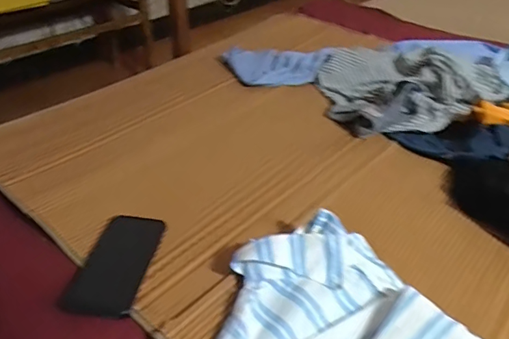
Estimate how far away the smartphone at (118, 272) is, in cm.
58.5
